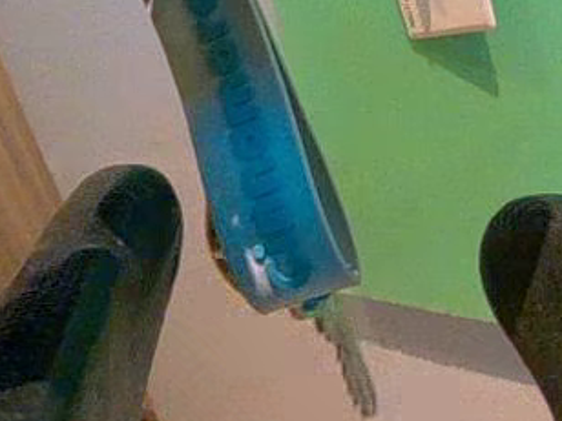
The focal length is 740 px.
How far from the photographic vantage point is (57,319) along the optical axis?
7.0 centimetres

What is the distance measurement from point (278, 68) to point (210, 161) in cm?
1.6

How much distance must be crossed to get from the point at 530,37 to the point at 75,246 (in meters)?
0.304

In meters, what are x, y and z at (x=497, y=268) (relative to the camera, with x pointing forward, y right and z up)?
(0.099, 0.029, -0.008)

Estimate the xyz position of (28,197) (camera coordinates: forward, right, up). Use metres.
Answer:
(0.934, -0.322, 0.017)

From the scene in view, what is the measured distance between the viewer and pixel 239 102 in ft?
0.328

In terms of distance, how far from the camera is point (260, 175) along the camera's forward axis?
10.0 cm

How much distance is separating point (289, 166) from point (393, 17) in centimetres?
28.6

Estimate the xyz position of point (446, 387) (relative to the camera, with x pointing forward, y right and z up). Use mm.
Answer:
(517, 114, -122)

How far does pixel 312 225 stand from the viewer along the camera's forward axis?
0.329 feet

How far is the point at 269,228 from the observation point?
101 millimetres

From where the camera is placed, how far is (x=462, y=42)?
0.355 m

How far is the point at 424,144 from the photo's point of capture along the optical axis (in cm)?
39.8

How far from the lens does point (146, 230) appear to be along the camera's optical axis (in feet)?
0.307

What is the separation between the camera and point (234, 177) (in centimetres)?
10.1

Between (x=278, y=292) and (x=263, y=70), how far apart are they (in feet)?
0.104

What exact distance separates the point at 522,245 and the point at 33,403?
0.061 metres

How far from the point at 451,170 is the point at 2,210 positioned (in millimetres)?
744
